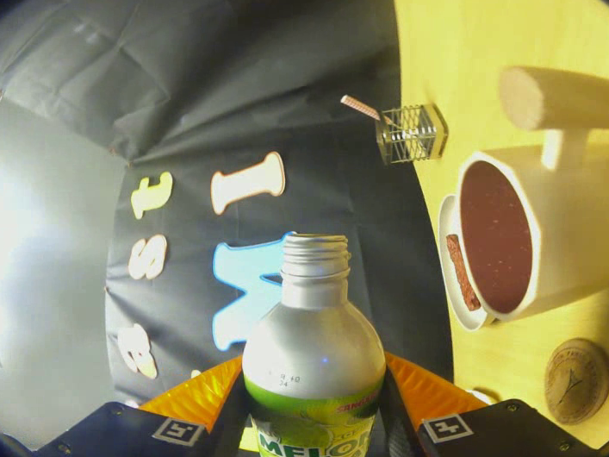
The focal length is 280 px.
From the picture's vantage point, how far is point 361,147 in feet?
2.468

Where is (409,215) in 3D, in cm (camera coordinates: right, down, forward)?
(24.6, -3.8, 63.0)

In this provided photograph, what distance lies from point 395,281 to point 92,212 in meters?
1.375

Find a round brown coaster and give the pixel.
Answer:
(577, 380)

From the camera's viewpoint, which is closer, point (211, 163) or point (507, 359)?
point (507, 359)

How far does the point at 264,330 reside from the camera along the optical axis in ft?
0.349

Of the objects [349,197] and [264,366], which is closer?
[264,366]

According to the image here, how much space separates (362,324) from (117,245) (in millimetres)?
1308

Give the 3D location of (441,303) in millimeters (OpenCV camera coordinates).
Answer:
(293, 181, 536)

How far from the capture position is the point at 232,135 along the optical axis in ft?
3.208

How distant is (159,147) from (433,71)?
1.194 metres

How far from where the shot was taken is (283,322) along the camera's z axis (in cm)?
10.4

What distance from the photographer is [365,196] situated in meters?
0.691

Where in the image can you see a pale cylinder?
(574,98)

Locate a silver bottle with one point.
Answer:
(313, 352)

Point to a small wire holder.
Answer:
(411,134)

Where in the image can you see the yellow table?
(496, 15)

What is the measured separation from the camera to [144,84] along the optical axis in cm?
81.4

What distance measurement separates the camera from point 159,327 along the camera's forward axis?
807mm

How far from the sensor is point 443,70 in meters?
0.266

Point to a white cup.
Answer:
[566, 232]

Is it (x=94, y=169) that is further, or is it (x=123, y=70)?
(x=94, y=169)

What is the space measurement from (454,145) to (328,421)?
1.238ft
